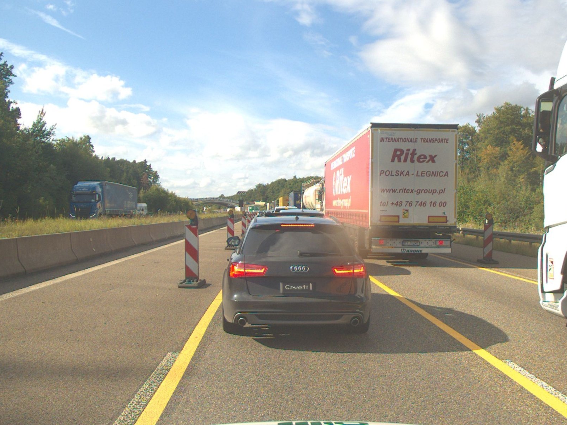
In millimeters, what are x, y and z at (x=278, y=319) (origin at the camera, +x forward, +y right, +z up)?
(6352, -62, -1130)

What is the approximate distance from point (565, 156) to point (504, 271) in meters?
8.80

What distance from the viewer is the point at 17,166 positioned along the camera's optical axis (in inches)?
2293

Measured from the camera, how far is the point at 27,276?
13241mm

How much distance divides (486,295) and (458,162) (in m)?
6.50

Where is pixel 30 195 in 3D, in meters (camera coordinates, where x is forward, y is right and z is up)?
(63.60, -27.90, 1.78)

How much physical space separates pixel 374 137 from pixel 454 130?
7.92 feet

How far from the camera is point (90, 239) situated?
1846 cm

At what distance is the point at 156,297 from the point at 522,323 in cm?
603

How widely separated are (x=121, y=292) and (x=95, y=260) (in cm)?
750

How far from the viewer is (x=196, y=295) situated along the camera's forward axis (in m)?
10.5

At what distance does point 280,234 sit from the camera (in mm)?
6528

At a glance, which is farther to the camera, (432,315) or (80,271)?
(80,271)

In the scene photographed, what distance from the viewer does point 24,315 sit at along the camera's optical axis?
8324 mm

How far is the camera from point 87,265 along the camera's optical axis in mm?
15599

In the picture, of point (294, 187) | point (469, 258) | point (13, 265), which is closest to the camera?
point (13, 265)

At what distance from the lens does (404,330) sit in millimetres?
7410

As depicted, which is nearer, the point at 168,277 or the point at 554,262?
the point at 554,262

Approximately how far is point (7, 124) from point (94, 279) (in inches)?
1993

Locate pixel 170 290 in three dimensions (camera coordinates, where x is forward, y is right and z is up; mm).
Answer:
(11049, -2162, -1434)

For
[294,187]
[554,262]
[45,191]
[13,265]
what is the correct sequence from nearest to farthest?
[554,262] → [13,265] → [45,191] → [294,187]

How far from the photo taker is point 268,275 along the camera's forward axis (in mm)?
6523

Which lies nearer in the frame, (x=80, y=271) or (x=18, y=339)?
(x=18, y=339)
